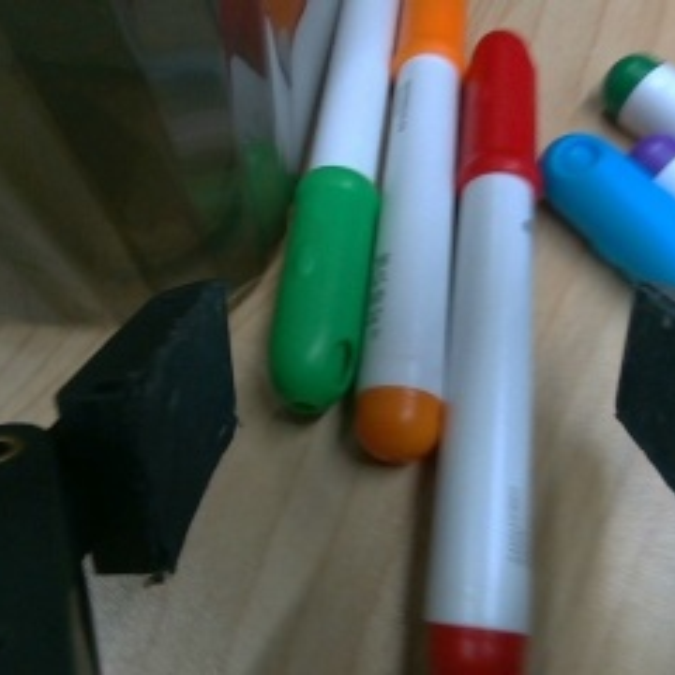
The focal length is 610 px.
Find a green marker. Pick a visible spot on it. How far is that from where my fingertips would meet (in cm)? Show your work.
Where the fingertips would meet: at (440, 348), depth ≈ 11.2 cm
Green marker: at (316, 330), depth ≈ 10.5 cm
Forward = object depth − fingertip depth = 10.5 − 11.2 = -0.7 cm
Right of the fingertips ≈ -2.2 cm
Down from the fingertips ≈ -0.3 cm
Total distance = √(forward² + right² + down²) = √((-0.7)² + (-2.2)² + (-0.3)²) = 2.3 cm
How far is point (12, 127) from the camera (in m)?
0.073
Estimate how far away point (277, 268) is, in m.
0.126
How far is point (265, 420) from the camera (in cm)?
11.2
